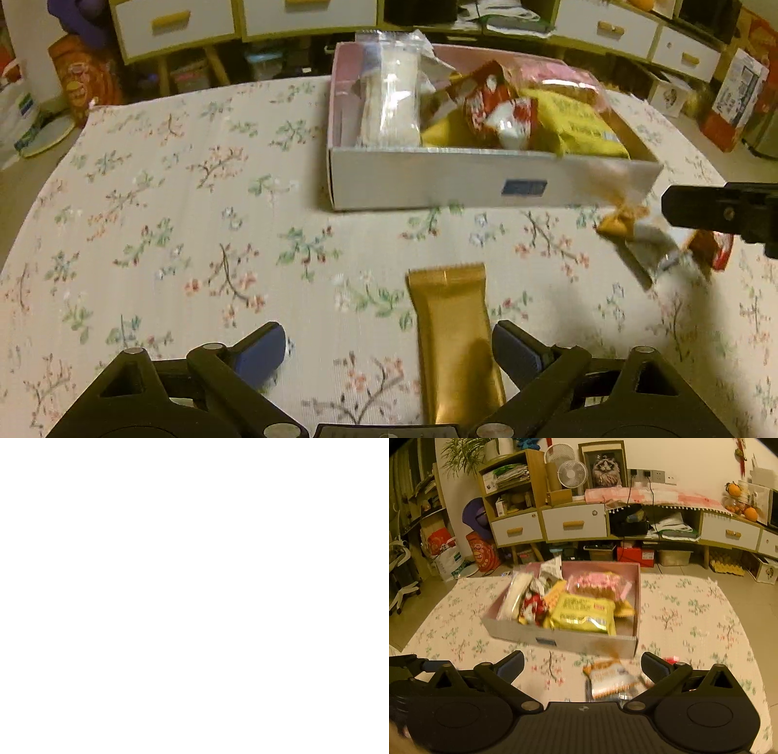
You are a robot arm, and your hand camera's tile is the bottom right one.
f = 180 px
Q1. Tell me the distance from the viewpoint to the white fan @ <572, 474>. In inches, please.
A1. approximately 32.6 in

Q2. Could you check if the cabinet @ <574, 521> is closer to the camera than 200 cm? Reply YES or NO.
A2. YES

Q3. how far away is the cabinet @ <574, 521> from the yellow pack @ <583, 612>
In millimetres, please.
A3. approximately 850 mm

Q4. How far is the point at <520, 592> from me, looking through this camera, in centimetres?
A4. approximately 28.9 cm

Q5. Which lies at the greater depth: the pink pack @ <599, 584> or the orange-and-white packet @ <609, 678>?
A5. the pink pack

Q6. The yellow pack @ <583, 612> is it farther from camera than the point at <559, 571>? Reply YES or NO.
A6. NO

